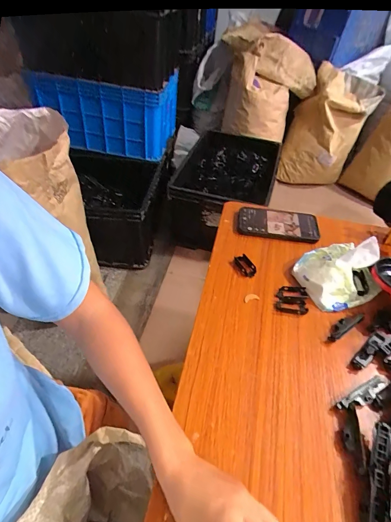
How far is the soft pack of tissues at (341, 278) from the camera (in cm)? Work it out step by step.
Opposite edges: (291, 274), (379, 250)
True size ~ 15.2 cm
Size in pixels = sqrt((379 - 291)**2 + (274 - 250)**2) = 91 px
Focal length ~ 320 px
Depth = focal length * true size / size in pixels = 320 * 15.2 / 91 = 53.5 cm
